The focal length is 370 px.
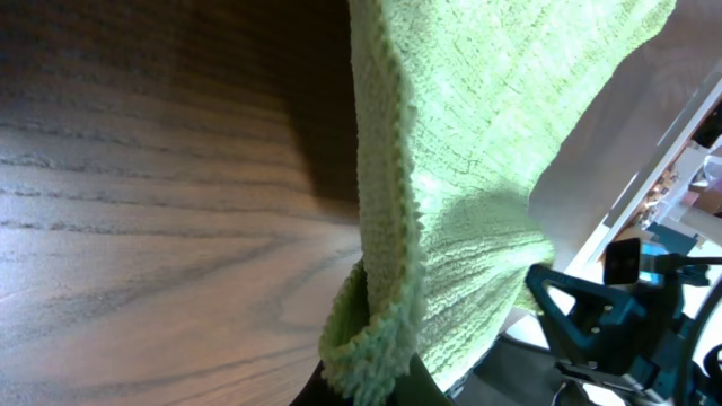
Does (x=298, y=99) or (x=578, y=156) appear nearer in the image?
(x=298, y=99)

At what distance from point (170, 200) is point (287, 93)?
0.158 ft

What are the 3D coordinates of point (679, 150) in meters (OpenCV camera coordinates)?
(0.817, -0.139, 0.938)

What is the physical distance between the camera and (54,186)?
0.088 m

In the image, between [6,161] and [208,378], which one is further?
[208,378]

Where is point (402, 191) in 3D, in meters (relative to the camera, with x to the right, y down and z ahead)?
(0.008, -0.003, 0.079)

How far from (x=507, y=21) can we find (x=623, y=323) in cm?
24.0

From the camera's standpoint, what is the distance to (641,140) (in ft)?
1.817

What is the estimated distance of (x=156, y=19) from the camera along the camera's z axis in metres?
0.083

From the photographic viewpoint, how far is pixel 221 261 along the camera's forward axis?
13.5 centimetres

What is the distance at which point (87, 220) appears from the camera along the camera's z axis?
9.7 cm

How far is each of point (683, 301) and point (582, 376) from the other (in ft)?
0.300

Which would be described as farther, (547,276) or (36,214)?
(547,276)

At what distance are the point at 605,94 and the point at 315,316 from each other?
0.312 m

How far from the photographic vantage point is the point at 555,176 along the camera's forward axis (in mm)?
355

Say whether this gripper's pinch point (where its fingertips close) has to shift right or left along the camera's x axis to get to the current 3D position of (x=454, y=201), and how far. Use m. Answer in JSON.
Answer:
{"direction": "right", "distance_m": 0.050}

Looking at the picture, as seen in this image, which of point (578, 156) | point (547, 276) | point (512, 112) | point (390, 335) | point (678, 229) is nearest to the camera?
point (390, 335)

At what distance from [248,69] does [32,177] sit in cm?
5.8

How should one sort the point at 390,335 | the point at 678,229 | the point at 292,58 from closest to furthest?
the point at 390,335, the point at 292,58, the point at 678,229

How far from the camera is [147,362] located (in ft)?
0.453

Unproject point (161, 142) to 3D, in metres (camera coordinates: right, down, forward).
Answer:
(-0.055, -0.017, 0.098)

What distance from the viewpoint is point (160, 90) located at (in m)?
0.091

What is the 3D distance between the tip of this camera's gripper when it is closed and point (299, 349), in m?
0.130

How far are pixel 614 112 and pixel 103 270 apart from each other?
17.24 inches

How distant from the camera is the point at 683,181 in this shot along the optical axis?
1.004m

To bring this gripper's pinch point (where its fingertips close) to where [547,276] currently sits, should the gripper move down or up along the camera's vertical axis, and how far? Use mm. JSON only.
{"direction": "down", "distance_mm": 24}

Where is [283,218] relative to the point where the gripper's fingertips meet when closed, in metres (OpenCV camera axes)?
(-0.031, -0.028, 0.049)
